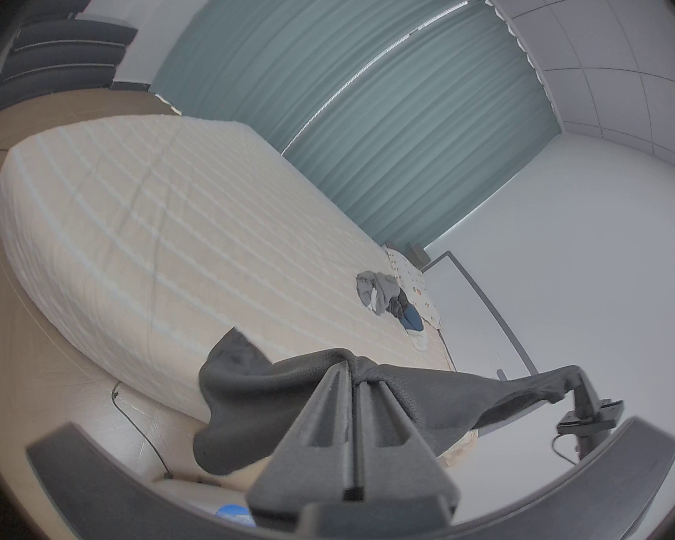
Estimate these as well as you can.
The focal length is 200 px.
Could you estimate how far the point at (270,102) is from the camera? 1.32 m.
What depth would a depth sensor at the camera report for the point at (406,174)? 1.67 m.
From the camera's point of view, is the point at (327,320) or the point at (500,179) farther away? The point at (500,179).
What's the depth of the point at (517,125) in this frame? 1.26 m.
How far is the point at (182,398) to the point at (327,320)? 0.42 m.
